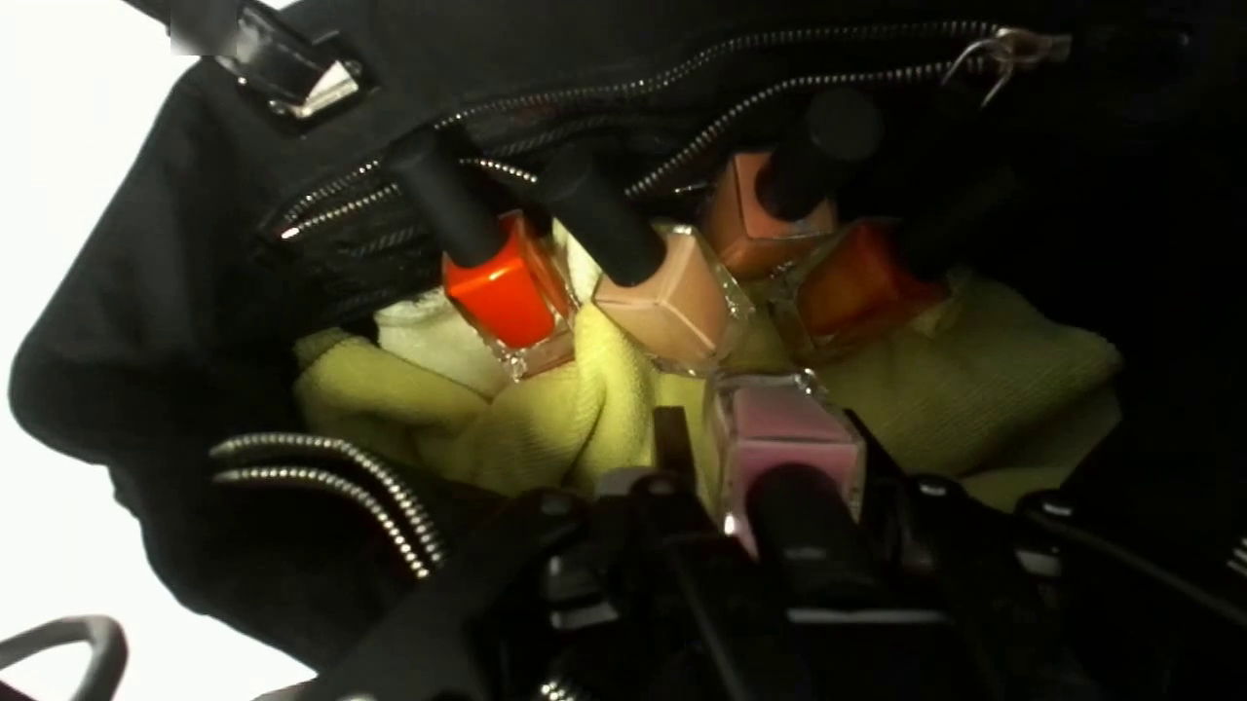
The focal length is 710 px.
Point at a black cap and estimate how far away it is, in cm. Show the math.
Location: (582, 198)
Edge pixels: (551, 162), (653, 274)
Size in pixels = sqrt((653 - 551)^2 + (274 - 162)^2) = 151 px
Actual size ≈ 3.8 cm
Distance from the camera = focal length * actual size / size in pixels = 710 * 3.8 / 151 = 17.9 cm
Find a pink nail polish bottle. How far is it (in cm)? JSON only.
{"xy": [776, 426], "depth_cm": 14.6}
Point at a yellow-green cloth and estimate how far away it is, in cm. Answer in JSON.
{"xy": [955, 390], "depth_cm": 21.0}
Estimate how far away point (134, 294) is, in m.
0.158
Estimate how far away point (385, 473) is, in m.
0.155
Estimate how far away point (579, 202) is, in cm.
16.7
